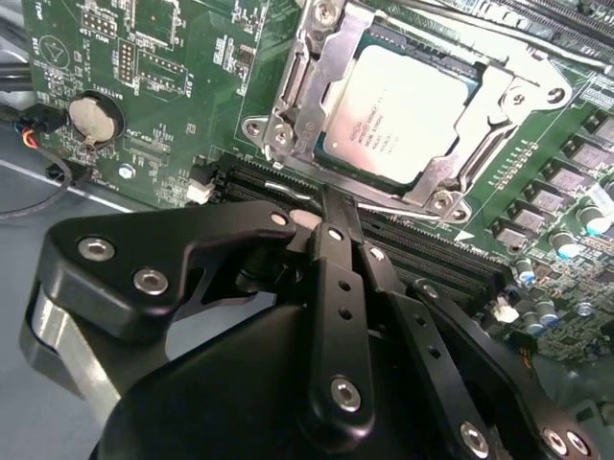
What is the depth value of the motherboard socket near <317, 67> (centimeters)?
13.1 centimetres

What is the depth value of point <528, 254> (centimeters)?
17.2 centimetres

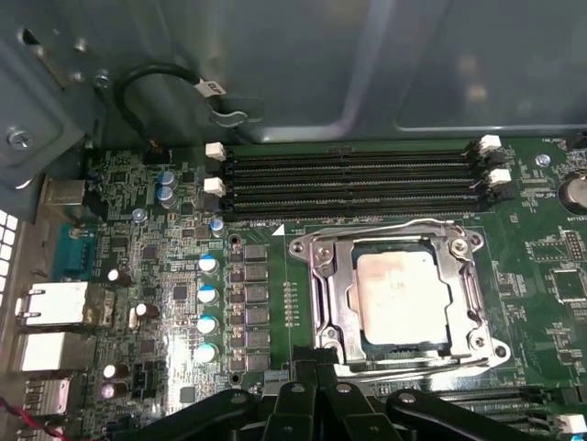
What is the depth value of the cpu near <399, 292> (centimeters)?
17.6 centimetres

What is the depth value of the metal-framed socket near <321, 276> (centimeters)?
18.1 centimetres

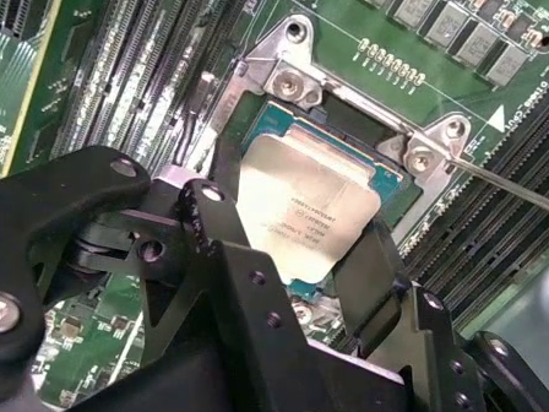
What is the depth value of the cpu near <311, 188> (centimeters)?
14.3 centimetres

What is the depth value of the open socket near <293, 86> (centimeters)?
14.0 centimetres

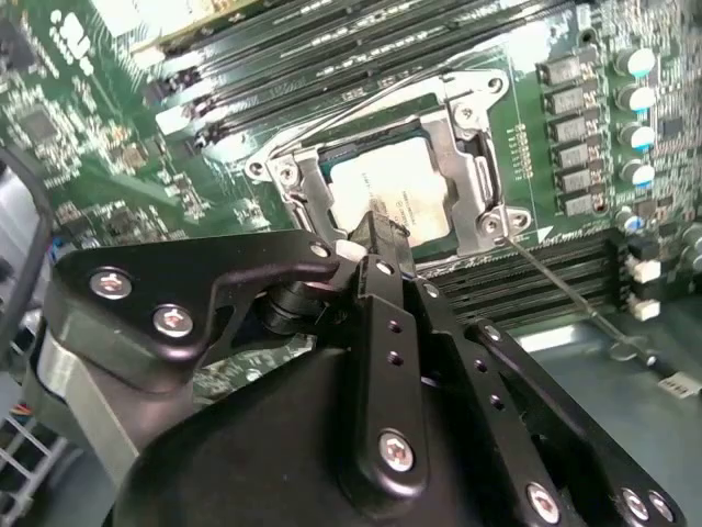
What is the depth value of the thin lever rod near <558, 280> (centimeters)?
19.5 centimetres

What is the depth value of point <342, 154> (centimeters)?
16.6 centimetres

